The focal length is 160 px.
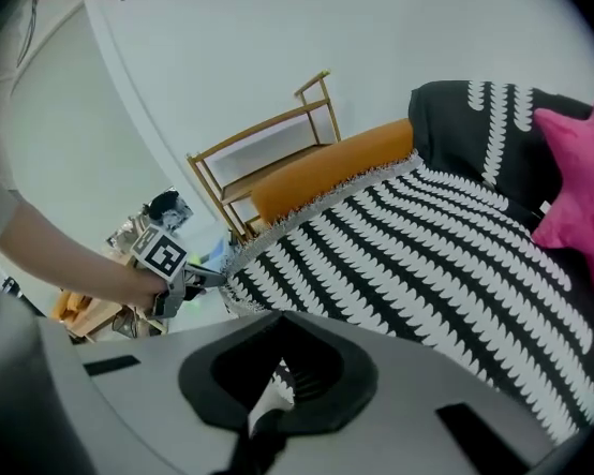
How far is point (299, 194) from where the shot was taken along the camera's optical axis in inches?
16.44

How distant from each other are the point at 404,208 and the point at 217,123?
1.201 m

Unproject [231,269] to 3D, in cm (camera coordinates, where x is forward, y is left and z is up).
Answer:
(35.7, 15.3, -7.6)

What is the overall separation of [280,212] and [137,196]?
1.327 meters

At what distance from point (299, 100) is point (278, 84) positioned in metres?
0.270

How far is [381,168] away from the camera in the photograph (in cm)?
44.3

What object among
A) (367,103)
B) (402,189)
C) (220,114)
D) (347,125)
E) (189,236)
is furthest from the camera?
(189,236)

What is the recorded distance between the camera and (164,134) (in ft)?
2.562

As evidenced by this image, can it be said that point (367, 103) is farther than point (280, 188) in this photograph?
Yes

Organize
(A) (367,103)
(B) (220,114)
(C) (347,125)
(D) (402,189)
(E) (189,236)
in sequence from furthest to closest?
(E) (189,236), (B) (220,114), (C) (347,125), (A) (367,103), (D) (402,189)

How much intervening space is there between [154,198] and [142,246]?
1.177m

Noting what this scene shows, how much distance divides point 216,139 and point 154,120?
463mm

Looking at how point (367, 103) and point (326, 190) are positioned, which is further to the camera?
point (367, 103)

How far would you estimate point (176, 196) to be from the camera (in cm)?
100.6

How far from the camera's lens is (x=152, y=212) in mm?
990

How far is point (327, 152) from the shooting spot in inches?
16.57

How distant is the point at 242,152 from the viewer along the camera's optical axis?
3.410 ft

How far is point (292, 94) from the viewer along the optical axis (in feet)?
2.891

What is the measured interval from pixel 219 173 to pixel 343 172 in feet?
3.136

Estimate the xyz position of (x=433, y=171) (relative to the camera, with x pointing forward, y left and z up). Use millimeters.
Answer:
(409, -434, 207)

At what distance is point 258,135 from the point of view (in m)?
1.025

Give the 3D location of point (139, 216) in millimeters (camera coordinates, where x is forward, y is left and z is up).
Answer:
(981, 1268, 171)

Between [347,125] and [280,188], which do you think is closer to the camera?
[280,188]
